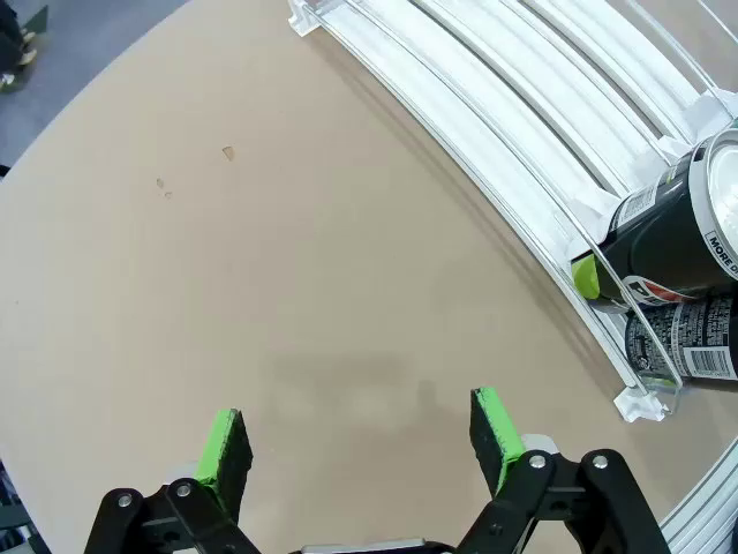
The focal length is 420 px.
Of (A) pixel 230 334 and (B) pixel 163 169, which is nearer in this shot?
(A) pixel 230 334

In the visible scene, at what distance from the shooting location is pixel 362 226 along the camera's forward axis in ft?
0.855

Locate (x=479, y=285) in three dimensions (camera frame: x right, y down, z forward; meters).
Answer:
(0.067, 0.002, 0.249)

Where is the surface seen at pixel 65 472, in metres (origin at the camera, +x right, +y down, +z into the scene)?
(-0.254, 0.159, 0.257)

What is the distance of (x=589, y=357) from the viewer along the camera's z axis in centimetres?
23.6

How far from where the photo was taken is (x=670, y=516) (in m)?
0.216

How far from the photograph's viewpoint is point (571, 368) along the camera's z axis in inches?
9.31

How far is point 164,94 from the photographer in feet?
0.966

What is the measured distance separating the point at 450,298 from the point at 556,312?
0.068 metres

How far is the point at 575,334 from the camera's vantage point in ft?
0.784

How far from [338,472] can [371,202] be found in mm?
171

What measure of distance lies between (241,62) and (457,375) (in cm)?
28.1

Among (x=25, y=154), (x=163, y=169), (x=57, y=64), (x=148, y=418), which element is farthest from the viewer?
(x=57, y=64)

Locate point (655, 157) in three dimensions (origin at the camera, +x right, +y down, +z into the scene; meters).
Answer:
(0.206, -0.089, 0.241)

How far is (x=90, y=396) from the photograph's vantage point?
263mm

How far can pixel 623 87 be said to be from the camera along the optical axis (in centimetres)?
25.3

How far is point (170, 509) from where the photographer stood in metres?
0.086

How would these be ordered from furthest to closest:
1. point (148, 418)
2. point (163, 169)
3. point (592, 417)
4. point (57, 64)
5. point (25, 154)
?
point (57, 64) → point (25, 154) → point (163, 169) → point (148, 418) → point (592, 417)

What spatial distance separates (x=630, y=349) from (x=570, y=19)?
10.22 inches

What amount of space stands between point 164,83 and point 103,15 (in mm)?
1789

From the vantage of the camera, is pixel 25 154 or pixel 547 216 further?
pixel 25 154

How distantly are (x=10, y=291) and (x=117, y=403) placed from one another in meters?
0.170

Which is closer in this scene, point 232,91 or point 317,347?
point 317,347
